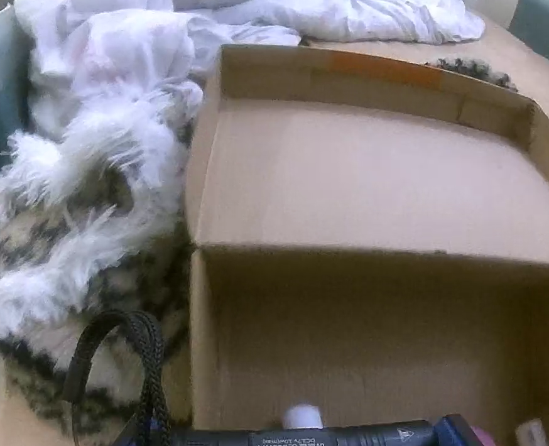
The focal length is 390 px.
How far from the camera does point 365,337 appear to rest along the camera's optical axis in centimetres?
27.5

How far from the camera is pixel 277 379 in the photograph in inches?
10.16

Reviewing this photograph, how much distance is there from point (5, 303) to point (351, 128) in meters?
0.283

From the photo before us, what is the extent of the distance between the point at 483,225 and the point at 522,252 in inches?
1.17

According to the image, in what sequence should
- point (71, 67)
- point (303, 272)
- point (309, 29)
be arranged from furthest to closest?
1. point (309, 29)
2. point (71, 67)
3. point (303, 272)

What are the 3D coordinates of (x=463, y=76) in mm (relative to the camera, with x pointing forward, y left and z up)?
(303, -164, 141)

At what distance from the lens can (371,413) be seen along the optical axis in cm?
25.2

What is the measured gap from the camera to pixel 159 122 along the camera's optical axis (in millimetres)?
245

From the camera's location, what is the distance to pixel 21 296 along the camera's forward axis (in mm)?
228

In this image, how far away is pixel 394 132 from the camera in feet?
0.947

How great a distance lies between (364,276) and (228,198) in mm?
92

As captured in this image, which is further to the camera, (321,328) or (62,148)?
(321,328)

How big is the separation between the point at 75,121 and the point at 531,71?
3.849ft

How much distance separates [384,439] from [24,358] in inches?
9.68

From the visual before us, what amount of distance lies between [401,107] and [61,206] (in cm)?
28.3

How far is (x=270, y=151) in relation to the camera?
24.8 centimetres

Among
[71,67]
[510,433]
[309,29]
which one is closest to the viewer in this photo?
[510,433]

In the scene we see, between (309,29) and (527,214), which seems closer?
(527,214)

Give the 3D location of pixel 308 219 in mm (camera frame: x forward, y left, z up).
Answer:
(200, -17, 2)

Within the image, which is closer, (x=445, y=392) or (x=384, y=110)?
(x=445, y=392)

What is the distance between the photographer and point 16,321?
222 millimetres

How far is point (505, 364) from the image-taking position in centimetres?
27.3

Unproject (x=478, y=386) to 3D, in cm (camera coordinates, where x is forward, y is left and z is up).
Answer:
(26.4, -16.9, -12.7)
